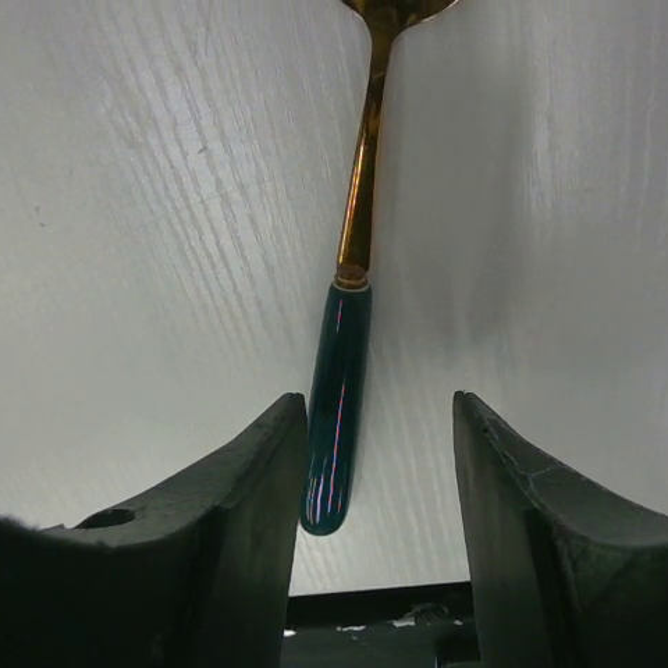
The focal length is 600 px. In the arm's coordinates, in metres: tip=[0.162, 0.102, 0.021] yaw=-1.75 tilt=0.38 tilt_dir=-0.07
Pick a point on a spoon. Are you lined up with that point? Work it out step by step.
Spoon: at (344, 312)
Going straight down, the gripper lands at: (380, 371)
Offset right in the picture ≈ -0.008 m
Offset up in the picture ≈ 0.021 m
Picture right, in the arm's axes = (cos(yaw), sin(yaw)) = (cos(-1.75), sin(-1.75)) = (-0.178, -0.984)
Picture up, in the arm's axes = (-sin(yaw), cos(yaw)) = (0.984, -0.178)
Move = offset right · picture right + offset up · picture up = -0.008 · (-0.178, -0.984) + 0.021 · (0.984, -0.178) = (0.022, 0.004) m
Goal = tip + move = (0.162, 0.102) + (0.022, 0.004) = (0.184, 0.106) m
Length of the move = √(0.022² + 0.004²) = 0.022 m
Lined up (within 0.02 m)? 0.022 ≥ 0.02, so no
